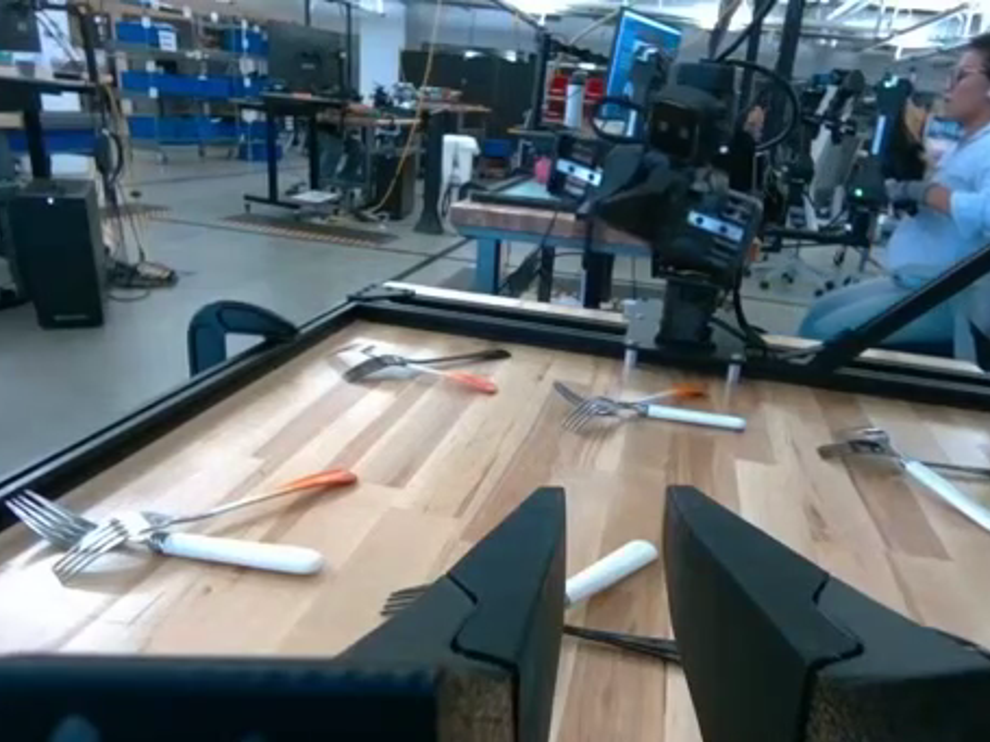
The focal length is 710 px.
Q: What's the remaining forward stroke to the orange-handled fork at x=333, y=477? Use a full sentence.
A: The forward distance from the fingertips along the gripper's pointing direction to the orange-handled fork at x=333, y=477 is 31.7 centimeters.
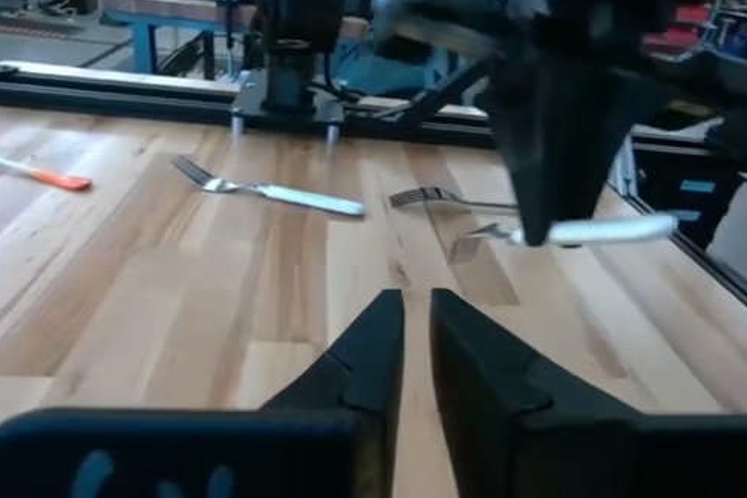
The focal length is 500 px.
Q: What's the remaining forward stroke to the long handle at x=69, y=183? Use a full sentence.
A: The forward distance from the fingertips along the gripper's pointing direction to the long handle at x=69, y=183 is 29.4 centimeters.
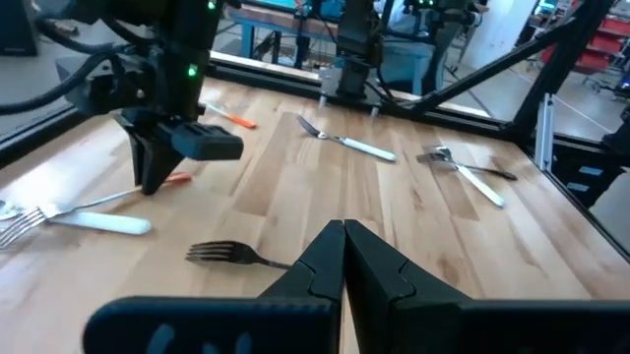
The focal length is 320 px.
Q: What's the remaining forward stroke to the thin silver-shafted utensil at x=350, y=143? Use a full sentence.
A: The forward distance from the fingertips along the gripper's pointing direction to the thin silver-shafted utensil at x=350, y=143 is 40.7 centimeters.
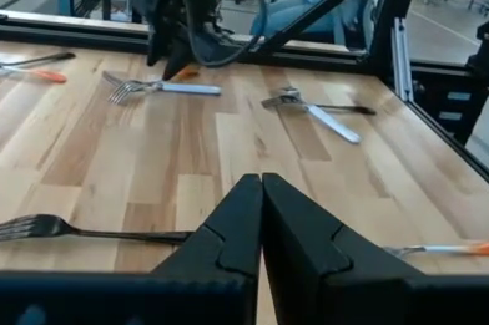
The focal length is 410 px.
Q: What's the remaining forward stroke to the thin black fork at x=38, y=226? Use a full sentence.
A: The forward distance from the fingertips along the gripper's pointing direction to the thin black fork at x=38, y=226 is 17.1 centimeters.
